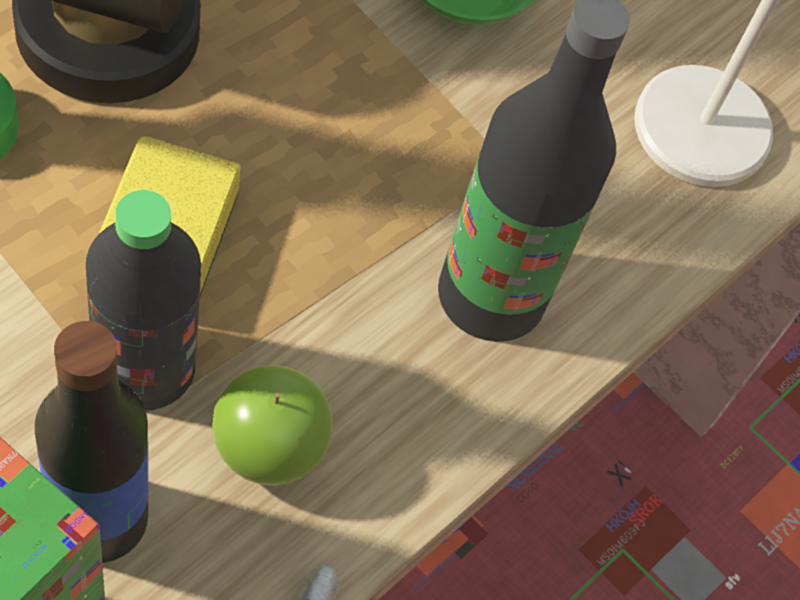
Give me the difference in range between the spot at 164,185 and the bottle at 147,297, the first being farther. 158mm
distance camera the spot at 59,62 1084mm
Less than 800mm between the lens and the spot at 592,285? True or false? False
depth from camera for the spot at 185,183 1050mm
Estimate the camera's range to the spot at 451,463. 1022mm
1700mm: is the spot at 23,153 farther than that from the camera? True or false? False
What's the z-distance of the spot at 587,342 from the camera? 1078mm
